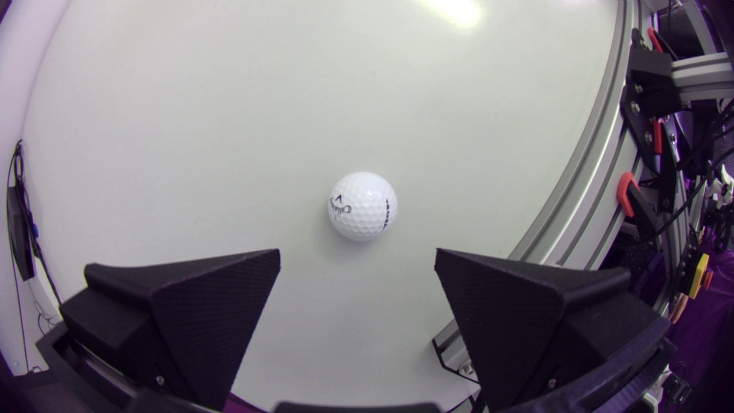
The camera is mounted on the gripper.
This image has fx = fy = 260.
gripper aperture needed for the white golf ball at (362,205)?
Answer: ~4.2 cm
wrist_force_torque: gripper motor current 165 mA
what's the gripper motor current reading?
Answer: The gripper motor current is 165 mA.
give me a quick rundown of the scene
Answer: A golf ball sits on a white work surface, with two black gripper fingers reaching in from the bottom of the view. Metal framing runs along the right side, with clamps and cables around it. A dark cable and a black item lie near the left edge.
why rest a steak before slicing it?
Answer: Resting helps the meat hold on to its juices when you cut it.
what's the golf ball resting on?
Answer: a plain white surface
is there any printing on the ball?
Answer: yes, dark lettering
